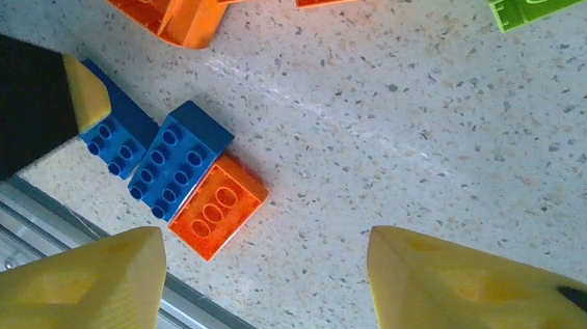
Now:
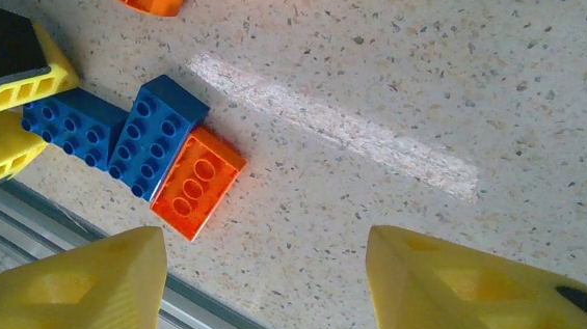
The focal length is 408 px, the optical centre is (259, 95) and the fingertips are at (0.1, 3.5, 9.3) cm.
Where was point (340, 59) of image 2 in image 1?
[371, 104]
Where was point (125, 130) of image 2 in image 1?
[149, 154]
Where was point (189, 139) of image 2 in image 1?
[213, 167]
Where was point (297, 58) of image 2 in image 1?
[328, 98]
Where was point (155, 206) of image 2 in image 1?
[173, 225]
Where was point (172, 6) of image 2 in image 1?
[204, 39]
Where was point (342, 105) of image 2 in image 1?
[369, 147]
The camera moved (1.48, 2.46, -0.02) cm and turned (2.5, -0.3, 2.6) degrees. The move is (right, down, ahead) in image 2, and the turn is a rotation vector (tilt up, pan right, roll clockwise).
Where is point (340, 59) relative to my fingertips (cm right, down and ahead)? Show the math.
In image 1: (371, 104)
Lens distortion: small
Corrected for the turn = (371, 104) rotated by (-2.5, 0.3, -2.6) degrees = (374, 117)
Shift in y = 117 - 59 = 58 px
Pixels from centre = 117 - 95 = 22 px
Depth = (focal length * move down - pixels from centre * move ahead) / shift = (408 * 2.46 - 22 * (-0.02)) / 58 = (1003.68 - (-0.44)) / 58 = 1004.12 / 58 = 17.3 cm
Right of the camera = (x - centre x) * depth / focal length = (340 - 259) * 17.3 / 408 = 3.4 cm
Down from the camera = (y - centre y) * depth / focal length = (59 - 95) * 17.3 / 408 = -1.5 cm
From the fingertips = (right, down, depth) - fingertips = (3.4, -1.5, 17.3) - (0.1, 3.5, 9.3) = (3.3, -5.0, 8.0) cm
Between the fingers? no
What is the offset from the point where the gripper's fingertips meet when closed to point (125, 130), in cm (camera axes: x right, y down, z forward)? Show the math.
In image 1: (149, 154)
Lens distortion: small
Corrected for the turn = (149, 154) rotated by (-2.5, 0.3, -2.6) degrees = (154, 177)
Shift in y = 177 - 130 = 47 px
Pixels from centre = 177 - 95 = 82 px
Depth = (focal length * move down - pixels from centre * move ahead) / shift = (408 * 2.46 - 82 * (-0.02)) / 47 = (1003.68 - (-1.64)) / 47 = 1005.32 / 47 = 21.4 cm
Right of the camera = (x - centre x) * depth / focal length = (125 - 259) * 21.4 / 408 = -7.0 cm
Down from the camera = (y - centre y) * depth / focal length = (130 - 95) * 21.4 / 408 = 1.8 cm
From the fingertips = (right, down, depth) - fingertips = (-7.0, 1.8, 21.4) - (0.1, 3.5, 9.3) = (-7.1, -1.7, 12.1) cm
Between the fingers? no
